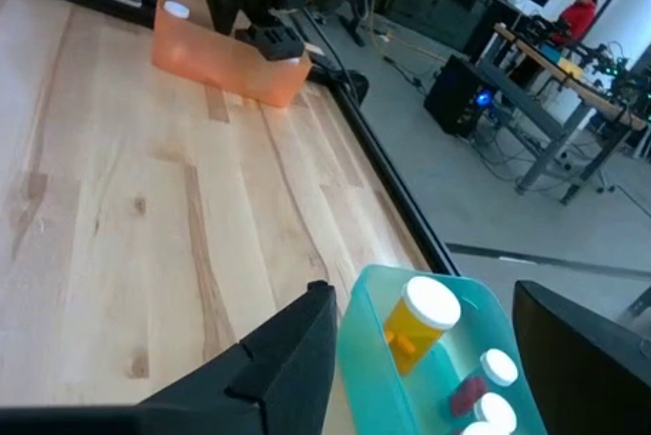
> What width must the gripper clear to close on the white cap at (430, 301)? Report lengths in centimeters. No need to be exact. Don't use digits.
Four centimetres
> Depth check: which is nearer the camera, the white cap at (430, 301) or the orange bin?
The white cap
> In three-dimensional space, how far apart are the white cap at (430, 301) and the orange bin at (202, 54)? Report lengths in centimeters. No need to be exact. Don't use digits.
Forty centimetres
